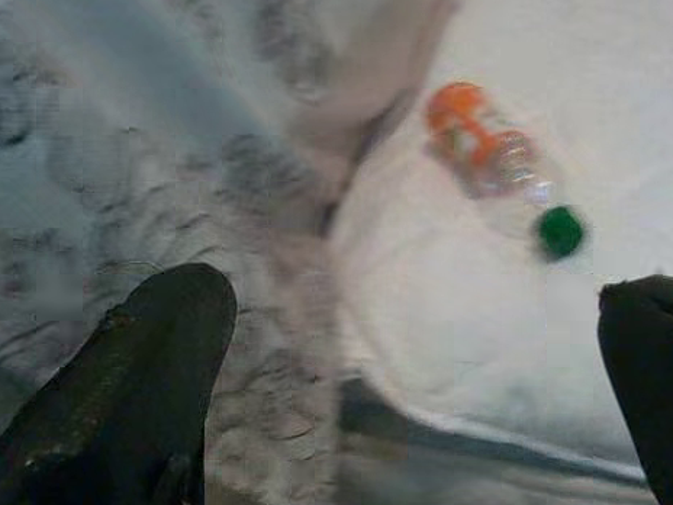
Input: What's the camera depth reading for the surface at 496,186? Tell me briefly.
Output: Around 448 millimetres.
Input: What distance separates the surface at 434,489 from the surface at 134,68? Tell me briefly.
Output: It comes to 328 millimetres.
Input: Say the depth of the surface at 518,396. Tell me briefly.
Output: It's 362 millimetres away.
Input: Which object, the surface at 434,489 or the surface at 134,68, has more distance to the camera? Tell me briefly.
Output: The surface at 434,489 is the more distant one.
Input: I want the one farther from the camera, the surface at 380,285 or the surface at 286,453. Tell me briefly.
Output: The surface at 380,285 is the farther one.
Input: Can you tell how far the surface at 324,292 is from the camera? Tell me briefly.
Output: Approximately 402 millimetres.
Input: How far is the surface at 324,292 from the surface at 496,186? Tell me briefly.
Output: Just about 158 millimetres.
